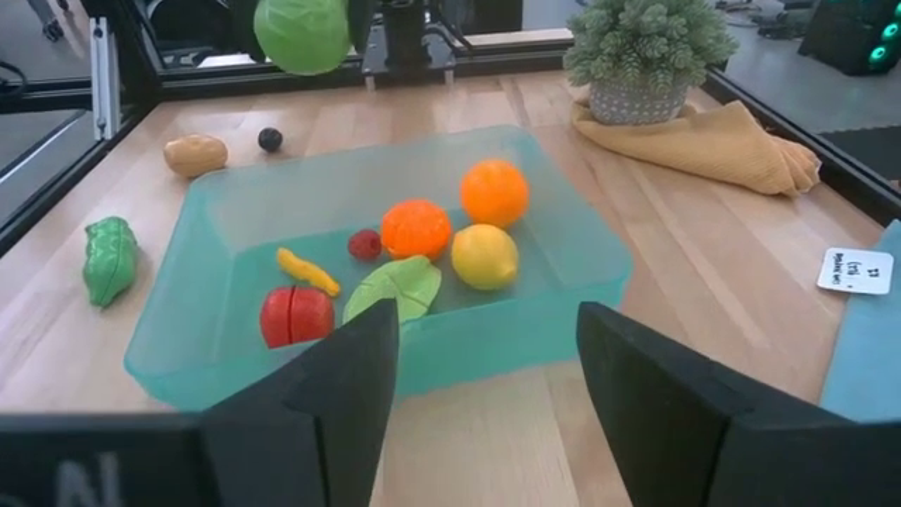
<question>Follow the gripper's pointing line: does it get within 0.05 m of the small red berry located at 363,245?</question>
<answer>No</answer>
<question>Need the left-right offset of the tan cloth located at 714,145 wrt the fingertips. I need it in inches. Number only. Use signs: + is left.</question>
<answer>-9</answer>
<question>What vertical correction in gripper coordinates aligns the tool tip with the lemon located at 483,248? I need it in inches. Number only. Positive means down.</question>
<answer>2</answer>
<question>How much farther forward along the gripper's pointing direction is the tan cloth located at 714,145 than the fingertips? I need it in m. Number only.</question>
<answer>0.32</answer>
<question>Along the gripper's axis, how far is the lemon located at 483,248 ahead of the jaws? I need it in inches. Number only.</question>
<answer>7</answer>
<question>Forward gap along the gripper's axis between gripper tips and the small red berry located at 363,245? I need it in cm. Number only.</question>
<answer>22</answer>
